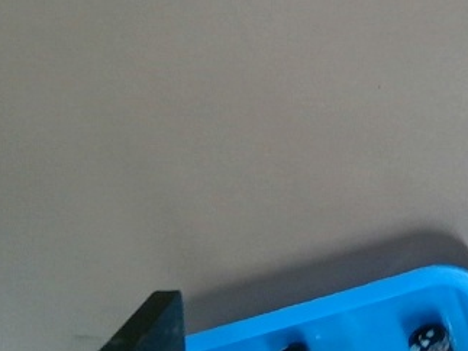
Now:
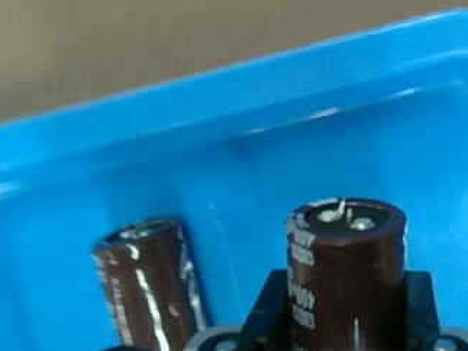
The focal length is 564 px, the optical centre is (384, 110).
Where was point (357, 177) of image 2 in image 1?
[389, 317]
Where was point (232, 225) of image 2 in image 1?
[330, 343]
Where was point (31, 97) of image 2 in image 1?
[222, 294]
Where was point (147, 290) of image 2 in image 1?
out of view
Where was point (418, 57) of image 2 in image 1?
[416, 286]
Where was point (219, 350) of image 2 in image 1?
on the gripper
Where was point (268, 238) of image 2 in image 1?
[348, 347]
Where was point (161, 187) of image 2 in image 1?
[293, 329]
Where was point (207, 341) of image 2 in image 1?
on the gripper
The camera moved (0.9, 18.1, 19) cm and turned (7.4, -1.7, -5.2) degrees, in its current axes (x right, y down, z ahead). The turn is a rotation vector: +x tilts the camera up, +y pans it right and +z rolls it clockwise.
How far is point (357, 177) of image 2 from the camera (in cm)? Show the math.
Same point in image 1: (389, 317)
Lens distortion: small
Corrected for the turn = (389, 317) rotated by (-7.4, 1.7, 5.2) degrees = (383, 405)
Parallax in y = 405 - 177 = 228 px
Pixels from centre = 405 - 110 = 295 px
Depth = (focal length * move down - pixels from centre * move ahead) / parallax = (564 * 18.1 - 295 * 19) / 228 = (10208.4 - 5605) / 228 = 4603.4 / 228 = 20.2 cm
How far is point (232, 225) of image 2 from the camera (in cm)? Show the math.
Same point in image 1: (330, 343)
Lens distortion: small
Corrected for the turn = (330, 343) rotated by (-7.4, 1.7, 5.2) degrees = (318, 427)
Parallax in y = 427 - 225 = 202 px
Pixels from centre = 427 - 110 = 317 px
Depth = (focal length * move down - pixels from centre * move ahead) / parallax = (564 * 18.1 - 317 * 19) / 202 = (10208.4 - 6023) / 202 = 4185.4 / 202 = 20.7 cm
